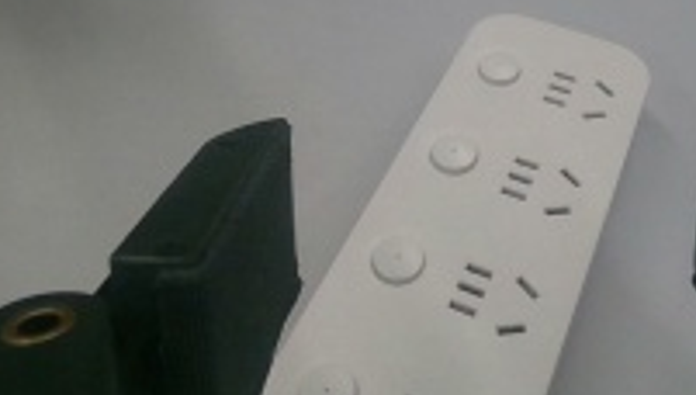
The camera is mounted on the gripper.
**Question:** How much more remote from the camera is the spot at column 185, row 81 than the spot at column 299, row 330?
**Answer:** 10 cm

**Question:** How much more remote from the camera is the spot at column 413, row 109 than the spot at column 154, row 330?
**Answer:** 22 cm

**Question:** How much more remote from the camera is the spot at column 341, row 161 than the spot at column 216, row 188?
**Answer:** 20 cm

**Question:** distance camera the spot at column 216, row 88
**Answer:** 31 cm

